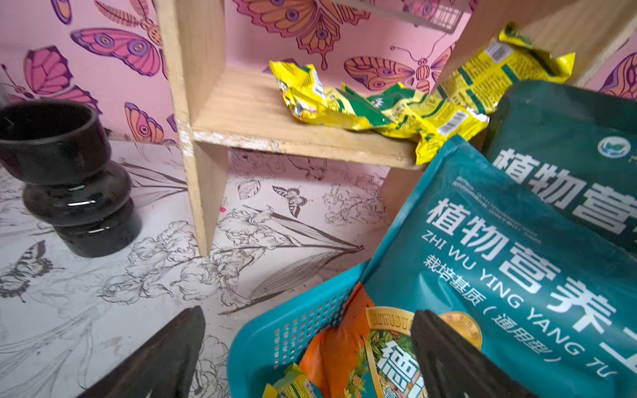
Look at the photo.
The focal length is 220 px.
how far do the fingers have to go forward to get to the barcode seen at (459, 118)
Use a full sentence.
In the pointing direction, the distance still to close between the jaws and the barcode seen at (459, 118) is 21.8 cm.
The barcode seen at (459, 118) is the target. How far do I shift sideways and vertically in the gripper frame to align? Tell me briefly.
Go 18.3 cm right and 4.4 cm up.
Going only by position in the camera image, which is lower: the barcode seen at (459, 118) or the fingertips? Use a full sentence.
In the camera image, the fingertips appear lower than the barcode seen at (459, 118).
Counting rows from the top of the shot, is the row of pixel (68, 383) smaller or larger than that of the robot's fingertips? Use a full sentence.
The row number is larger for pixel (68, 383).
